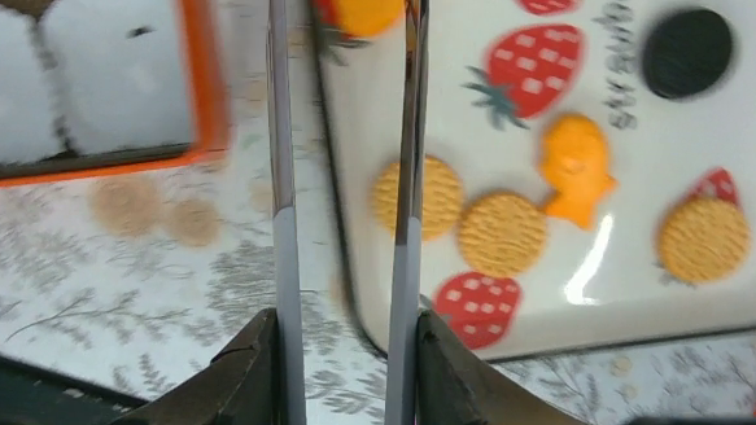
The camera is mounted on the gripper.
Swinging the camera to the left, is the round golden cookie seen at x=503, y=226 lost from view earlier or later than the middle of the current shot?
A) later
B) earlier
B
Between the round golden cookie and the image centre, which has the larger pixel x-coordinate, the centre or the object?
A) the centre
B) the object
B
